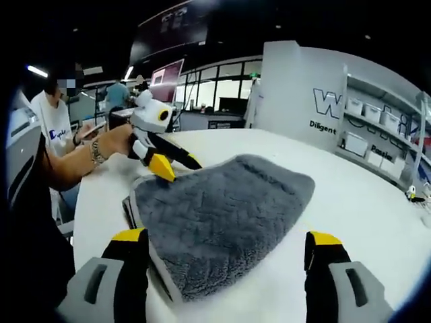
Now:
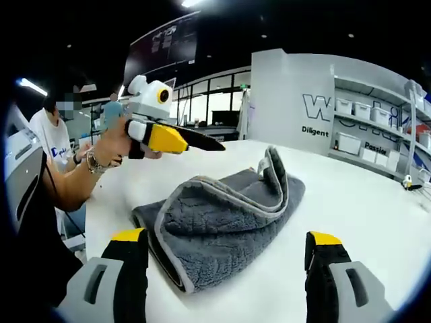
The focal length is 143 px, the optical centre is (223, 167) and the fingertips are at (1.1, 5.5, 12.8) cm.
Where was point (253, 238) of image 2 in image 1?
[256, 238]
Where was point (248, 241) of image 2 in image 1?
[250, 241]
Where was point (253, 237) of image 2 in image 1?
[256, 236]
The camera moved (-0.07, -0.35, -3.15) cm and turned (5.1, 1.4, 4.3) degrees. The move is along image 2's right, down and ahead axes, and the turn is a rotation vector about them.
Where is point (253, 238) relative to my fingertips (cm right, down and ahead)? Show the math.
Same point in image 1: (256, 238)
Lens distortion: too large to triangulate
Estimated depth ≈ 16.2 cm
Right of the camera ≈ 3.9 cm
Down from the camera ≈ 9.1 cm
Offset = (right, down, depth) - fingertips = (3.9, 9.1, 16.2) - (1.1, 5.5, 12.8) = (2.8, 3.6, 3.4) cm
Between the fingers? no
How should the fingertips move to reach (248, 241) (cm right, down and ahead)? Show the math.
Same point in image 1: (250, 241)
Lens distortion: noticeable, but triangulation still works here
Without the rotation = (250, 241) rotated by (-5.1, -1.4, -4.3) degrees = (254, 255)
Disparity in y = 255 - 241 = 14 px
Pixels from centre = 255 - 167 = 88 px
Depth = (focal length · move down - pixels from centre · move ahead) / disparity = (143 · (-0.35) - 88 · (-3.15)) / 14 = (-50.05 - (-277.2)) / 14 = 227.15 / 14 = 16.2 cm
Right of the camera ≈ 3.3 cm
Down from the camera ≈ 9.4 cm
Offset = (right, down, depth) - fingertips = (3.3, 9.4, 16.2) - (1.1, 5.5, 12.8) = (2.2, 3.9, 3.4) cm
Between the fingers? no
